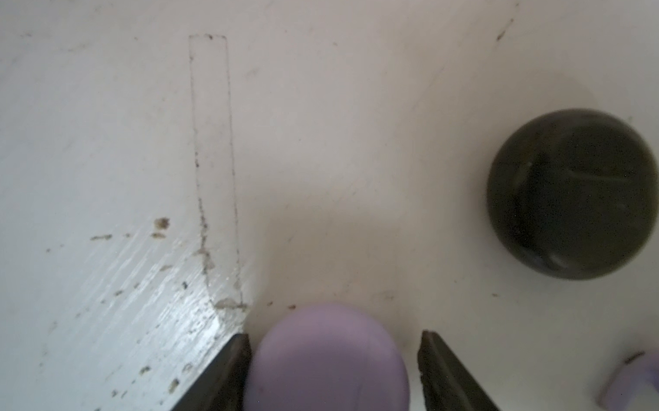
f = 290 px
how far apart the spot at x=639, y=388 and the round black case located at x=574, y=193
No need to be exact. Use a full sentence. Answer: Taking depth into account, the spot at x=639, y=388 and the round black case located at x=574, y=193 are 3 inches apart.
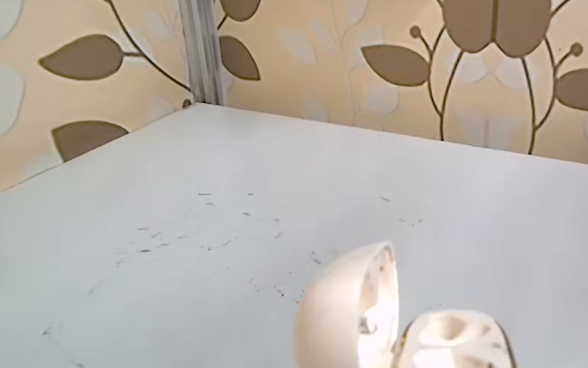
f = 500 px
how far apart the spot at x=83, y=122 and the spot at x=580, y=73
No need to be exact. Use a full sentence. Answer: Taking depth into account, the spot at x=83, y=122 and the spot at x=580, y=73 are 26 inches apart.
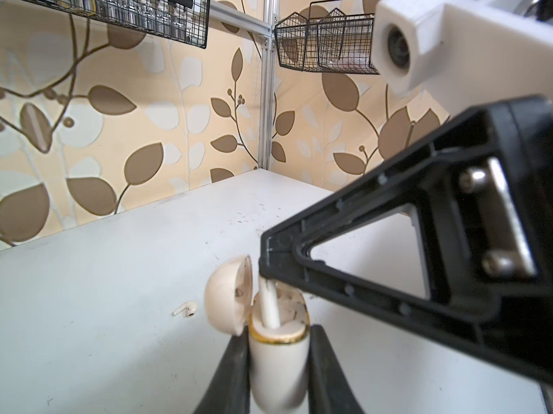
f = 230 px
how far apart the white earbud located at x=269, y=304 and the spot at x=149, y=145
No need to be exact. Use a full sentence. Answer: Taking depth into account, the white earbud located at x=269, y=304 and the spot at x=149, y=145 are 23 inches apart.
